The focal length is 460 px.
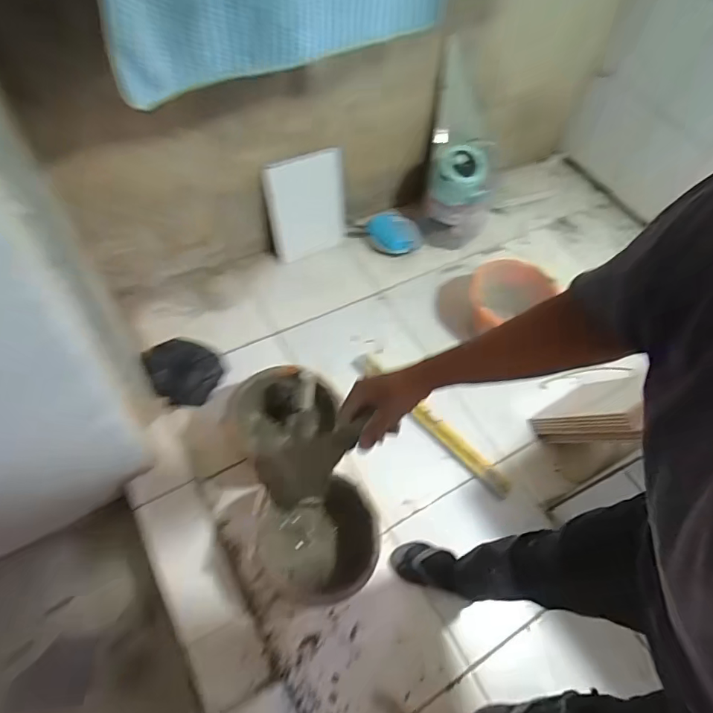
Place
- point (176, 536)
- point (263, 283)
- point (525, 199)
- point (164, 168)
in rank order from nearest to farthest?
1. point (176, 536)
2. point (164, 168)
3. point (263, 283)
4. point (525, 199)

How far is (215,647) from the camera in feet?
3.51

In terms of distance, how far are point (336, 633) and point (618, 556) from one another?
71.2cm

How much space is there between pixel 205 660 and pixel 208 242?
1.28 metres

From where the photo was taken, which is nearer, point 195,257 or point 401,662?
point 401,662

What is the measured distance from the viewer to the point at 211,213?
1.58m

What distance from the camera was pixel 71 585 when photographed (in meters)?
1.11

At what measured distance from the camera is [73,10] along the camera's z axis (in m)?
0.79

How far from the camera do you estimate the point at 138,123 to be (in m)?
1.16

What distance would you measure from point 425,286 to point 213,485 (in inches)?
39.46

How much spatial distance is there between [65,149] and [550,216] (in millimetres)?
1808

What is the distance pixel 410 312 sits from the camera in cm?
165.5

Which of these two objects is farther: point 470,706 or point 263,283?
point 263,283

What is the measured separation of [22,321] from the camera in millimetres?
924

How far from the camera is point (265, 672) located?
102.0cm

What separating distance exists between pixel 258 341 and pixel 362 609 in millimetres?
857

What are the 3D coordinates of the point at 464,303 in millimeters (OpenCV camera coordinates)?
(388, -192, 1660)

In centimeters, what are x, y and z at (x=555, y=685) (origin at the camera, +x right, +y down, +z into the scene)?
(44.7, 73.8, 103.4)

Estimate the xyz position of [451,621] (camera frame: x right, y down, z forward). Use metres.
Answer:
(0.229, 0.642, 1.113)

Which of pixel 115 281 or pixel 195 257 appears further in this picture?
pixel 195 257

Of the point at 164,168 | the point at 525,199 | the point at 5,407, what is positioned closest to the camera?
the point at 5,407

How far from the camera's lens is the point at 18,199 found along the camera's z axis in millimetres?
743

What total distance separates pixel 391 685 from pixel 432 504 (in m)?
0.43
